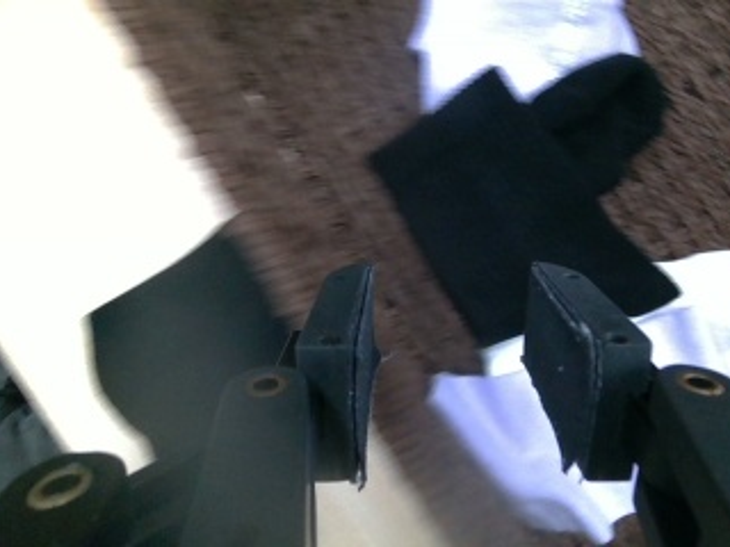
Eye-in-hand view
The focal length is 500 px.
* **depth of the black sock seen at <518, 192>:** 21.5 cm
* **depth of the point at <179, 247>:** 25.8 cm
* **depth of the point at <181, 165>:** 25.5 cm
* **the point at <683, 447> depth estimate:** 5.5 cm
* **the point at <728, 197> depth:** 21.4 cm
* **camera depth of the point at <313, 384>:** 7.4 cm
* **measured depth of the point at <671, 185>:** 21.8 cm
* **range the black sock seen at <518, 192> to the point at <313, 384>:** 16.9 cm
